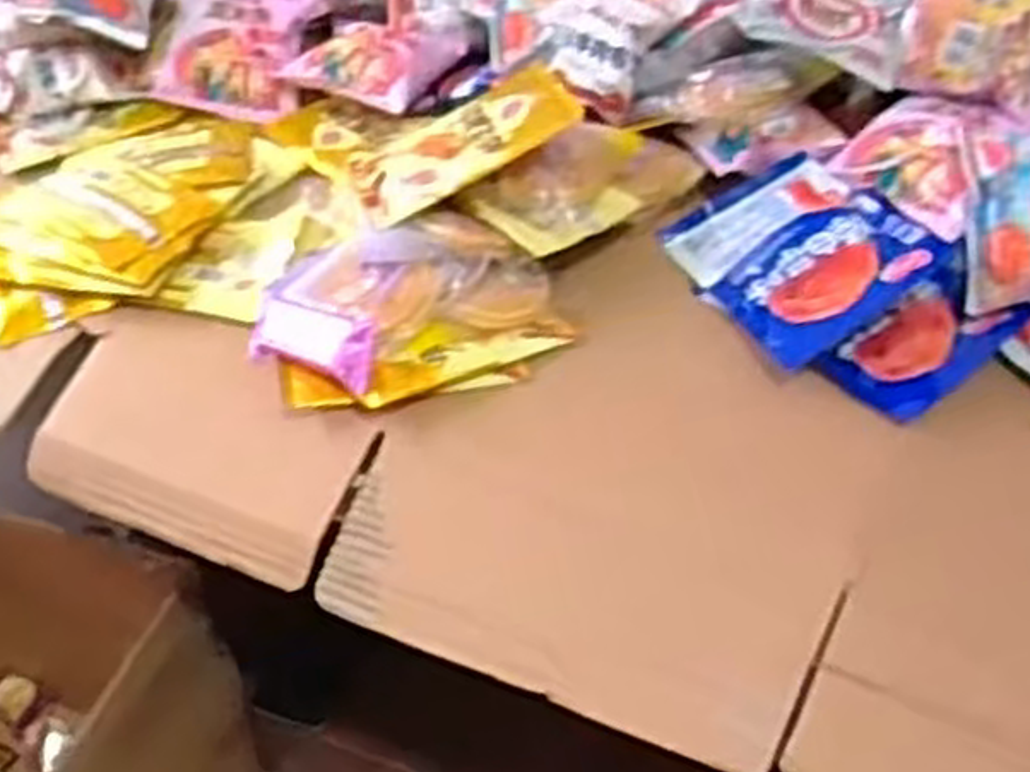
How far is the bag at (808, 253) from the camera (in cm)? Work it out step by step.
Opposite edges: (666, 240), (951, 264)
Actual size ≈ 18.4 cm
Size in pixels = √((951 - 666)² + (264 - 240)²) = 286 px
Focal length ≈ 1270 px
Distance = focal length × actual size / size in pixels = 1270 × 18.4 / 286 = 81.7 cm
